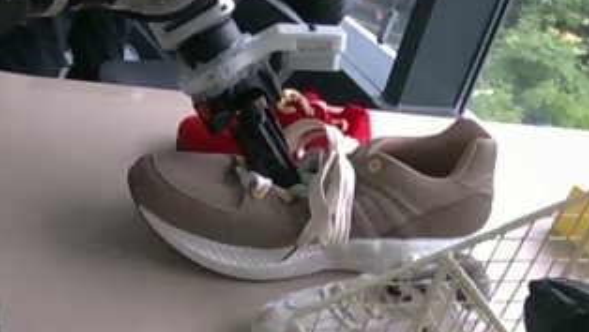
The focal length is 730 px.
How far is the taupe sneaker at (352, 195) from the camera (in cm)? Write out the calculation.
Physical size ≈ 24.1 cm
Edge pixels: (140, 211), (491, 185)
Apparent size = √((491 - 140)² + (211 - 185)²) = 352 px
Distance from the camera = focal length · physical size / apparent size = 730 · 24.1 / 352 = 50.0 cm
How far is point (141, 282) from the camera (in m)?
0.482
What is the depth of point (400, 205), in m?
0.496
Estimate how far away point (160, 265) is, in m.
0.500
